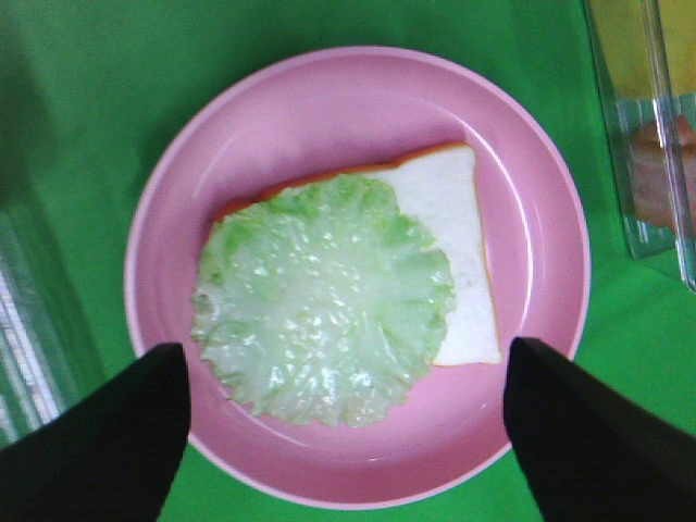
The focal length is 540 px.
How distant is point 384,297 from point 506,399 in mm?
124

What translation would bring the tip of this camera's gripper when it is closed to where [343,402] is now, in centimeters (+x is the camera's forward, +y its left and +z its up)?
(13.0, 0.1, -4.6)

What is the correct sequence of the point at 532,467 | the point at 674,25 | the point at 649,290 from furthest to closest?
1. the point at 649,290
2. the point at 674,25
3. the point at 532,467

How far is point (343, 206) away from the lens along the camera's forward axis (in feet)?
0.757

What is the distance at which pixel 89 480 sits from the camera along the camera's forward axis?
0.250ft

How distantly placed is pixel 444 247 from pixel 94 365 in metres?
0.171

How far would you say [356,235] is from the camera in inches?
9.21

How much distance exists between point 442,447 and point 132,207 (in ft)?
0.628

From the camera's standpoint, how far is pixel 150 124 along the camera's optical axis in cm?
23.6

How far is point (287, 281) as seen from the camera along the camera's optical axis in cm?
23.5

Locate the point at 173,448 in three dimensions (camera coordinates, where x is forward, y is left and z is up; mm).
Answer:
(109, 35, -43)

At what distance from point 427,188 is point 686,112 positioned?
115 millimetres

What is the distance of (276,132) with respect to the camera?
236mm

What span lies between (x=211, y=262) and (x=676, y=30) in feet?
0.695

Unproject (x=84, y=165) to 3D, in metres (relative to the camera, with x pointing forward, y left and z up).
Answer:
(0.234, 0.113, 0.031)

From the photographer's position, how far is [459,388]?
28.3 centimetres

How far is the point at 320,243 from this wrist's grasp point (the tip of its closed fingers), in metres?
0.116

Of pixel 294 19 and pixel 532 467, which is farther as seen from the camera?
pixel 294 19

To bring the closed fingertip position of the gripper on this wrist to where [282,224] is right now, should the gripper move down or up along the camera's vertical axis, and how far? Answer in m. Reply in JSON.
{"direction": "up", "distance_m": 0.037}

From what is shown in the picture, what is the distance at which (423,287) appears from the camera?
247mm

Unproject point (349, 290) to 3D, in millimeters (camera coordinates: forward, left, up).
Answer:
(240, -2, -24)

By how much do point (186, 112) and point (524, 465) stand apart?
0.638 ft

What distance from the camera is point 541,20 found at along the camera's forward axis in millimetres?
264

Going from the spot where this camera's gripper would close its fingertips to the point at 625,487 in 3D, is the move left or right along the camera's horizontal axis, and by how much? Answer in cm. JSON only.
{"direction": "right", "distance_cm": 3.9}

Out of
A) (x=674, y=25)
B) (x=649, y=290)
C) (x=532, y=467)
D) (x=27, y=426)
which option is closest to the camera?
(x=532, y=467)

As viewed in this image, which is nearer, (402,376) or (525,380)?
(525,380)

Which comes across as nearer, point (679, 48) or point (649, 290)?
point (679, 48)
